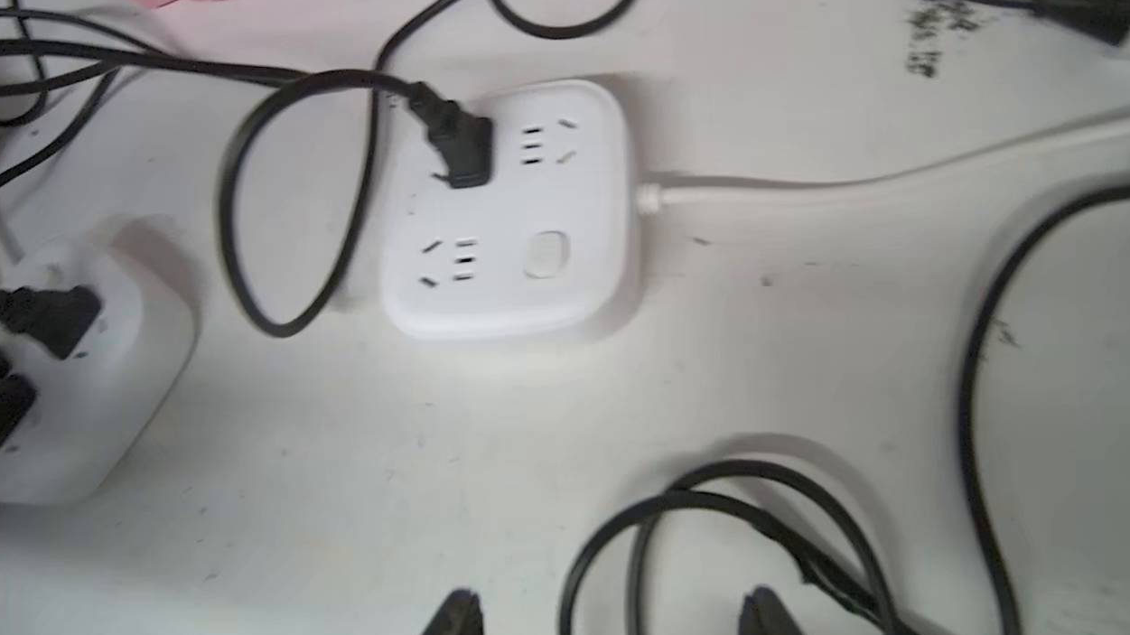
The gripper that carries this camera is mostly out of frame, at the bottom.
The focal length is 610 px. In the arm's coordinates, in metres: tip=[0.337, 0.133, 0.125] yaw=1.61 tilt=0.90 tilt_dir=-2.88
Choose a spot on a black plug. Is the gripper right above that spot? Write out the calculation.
Black plug: pixel (460, 134)
Going straight down, the gripper lands at: (706, 588)
Error right in the image ≈ -0.074 m
Error up in the image ≈ 0.138 m
Image right, in the arm's axes = (cos(yaw), sin(yaw)) = (cos(1.61), sin(1.61)) = (-0.039, 0.999)
Image up, in the arm's axes = (-sin(yaw), cos(yaw)) = (-0.999, -0.039)
Move = error right * image right + error up * image up = -0.074 * (-0.039, 0.999) + 0.138 * (-0.999, -0.039) = (-0.135, -0.079) m
New position = tip + move = (0.337, 0.133) + (-0.135, -0.079) = (0.202, 0.054) m
Distance to move = sqrt((-0.135)^2 + (-0.079)^2) = 0.156 m
Lined up (within 0.02 m)? 0.156 >= 0.02, so no
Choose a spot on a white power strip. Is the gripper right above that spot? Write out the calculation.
White power strip: pixel (508, 258)
Going straight down, the gripper lands at: (706, 588)
Error right in the image ≈ -0.061 m
Error up in the image ≈ 0.100 m
Image right, in the arm's axes = (cos(yaw), sin(yaw)) = (cos(1.61), sin(1.61)) = (-0.039, 0.999)
Image up, in the arm's axes = (-sin(yaw), cos(yaw)) = (-0.999, -0.039)
Move = error right * image right + error up * image up = -0.061 * (-0.039, 0.999) + 0.100 * (-0.999, -0.039) = (-0.098, -0.065) m
New position = tip + move = (0.337, 0.133) + (-0.098, -0.065) = (0.239, 0.068) m
Distance to move = sqrt((-0.098)^2 + (-0.065)^2) = 0.118 m
Lined up (within 0.02 m)? 0.118 >= 0.02, so no
